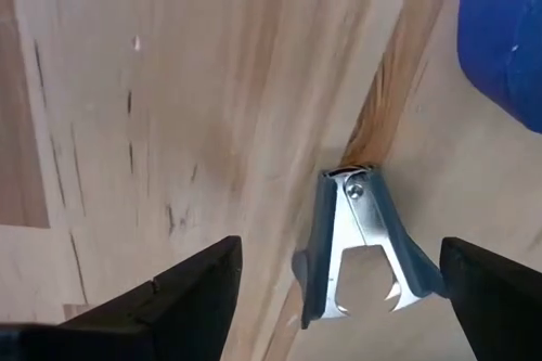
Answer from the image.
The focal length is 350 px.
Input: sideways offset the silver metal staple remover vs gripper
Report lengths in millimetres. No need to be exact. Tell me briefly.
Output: Best guess: 5 mm right.
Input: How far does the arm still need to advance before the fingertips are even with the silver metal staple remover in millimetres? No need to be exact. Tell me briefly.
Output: Approx. 7 mm.
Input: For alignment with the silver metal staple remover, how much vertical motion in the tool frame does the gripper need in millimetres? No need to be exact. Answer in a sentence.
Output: Go 10 mm up.
